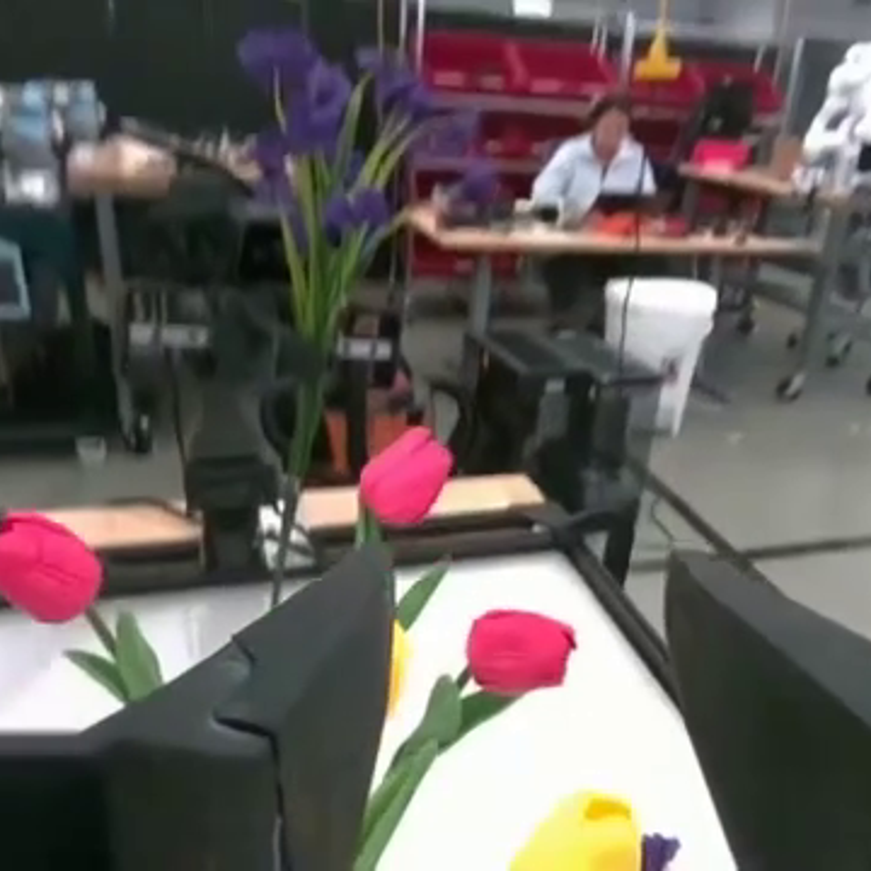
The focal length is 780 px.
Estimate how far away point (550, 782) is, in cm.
59.4
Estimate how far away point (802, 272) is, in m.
3.744
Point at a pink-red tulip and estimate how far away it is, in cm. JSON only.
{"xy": [35, 560], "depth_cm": 29.3}
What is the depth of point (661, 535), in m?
2.588
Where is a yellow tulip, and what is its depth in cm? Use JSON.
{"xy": [584, 838], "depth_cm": 19.5}
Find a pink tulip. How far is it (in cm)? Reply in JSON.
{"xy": [405, 473], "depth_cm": 36.6}
